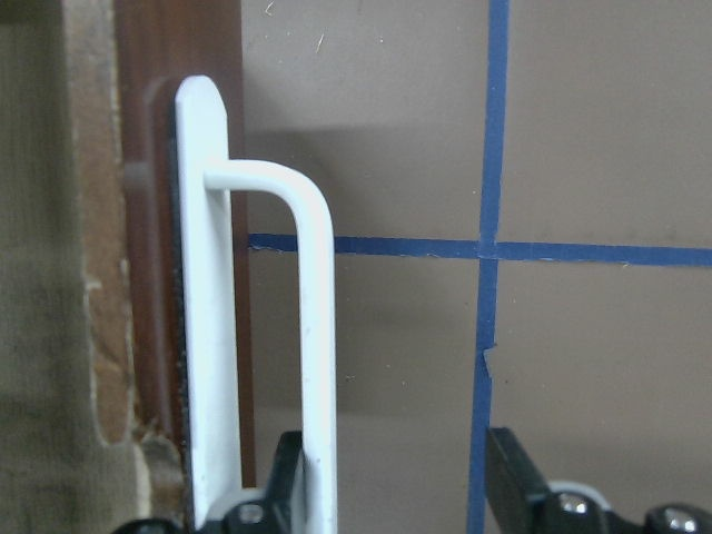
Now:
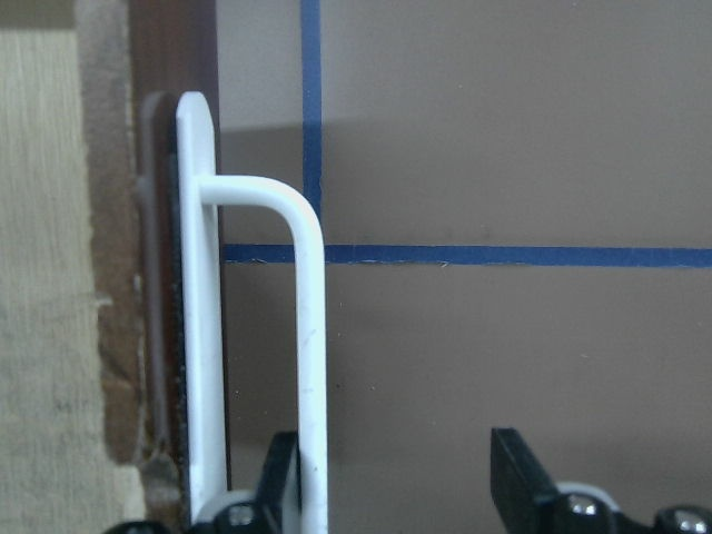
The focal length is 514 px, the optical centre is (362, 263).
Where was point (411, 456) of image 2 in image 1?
[577, 454]
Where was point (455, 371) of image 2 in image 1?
[629, 371]
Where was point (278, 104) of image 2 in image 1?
[460, 100]
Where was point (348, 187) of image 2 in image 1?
[528, 185]
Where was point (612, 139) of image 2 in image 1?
out of view
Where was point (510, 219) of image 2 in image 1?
[696, 221]
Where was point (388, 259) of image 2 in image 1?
[566, 258]
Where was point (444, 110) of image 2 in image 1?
[633, 109]
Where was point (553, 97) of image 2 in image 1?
out of view
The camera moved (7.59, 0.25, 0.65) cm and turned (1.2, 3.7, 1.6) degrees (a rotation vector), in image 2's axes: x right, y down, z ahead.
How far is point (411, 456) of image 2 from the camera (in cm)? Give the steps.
Match in image 1: (577, 454)
Lens distortion: small
With the camera's turn undone = (577, 454) rotated by (-1.2, -3.7, -1.6) degrees = (546, 456)
Disparity in x = 546 - 411 = 135 px
Pixels from centre = 546 - 362 = 184 px
Depth = (focal length * move right - pixels from centre * move ahead) / disparity = (514 * 7.59 - 184 * 0.65) / 135 = (3901.26 - 119.6) / 135 = 3781.66 / 135 = 28.0 cm
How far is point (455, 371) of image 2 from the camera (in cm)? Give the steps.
Match in image 1: (629, 371)
Lens distortion: small
With the camera's turn undone = (629, 371) rotated by (-1.2, -3.7, -1.6) degrees = (592, 372)
Disparity in x = 592 - 455 = 137 px
Pixels from centre = 592 - 362 = 230 px
Depth = (focal length * move right - pixels from centre * move ahead) / disparity = (514 * 7.59 - 230 * 0.65) / 137 = (3901.26 - 149.5) / 137 = 3751.76 / 137 = 27.4 cm
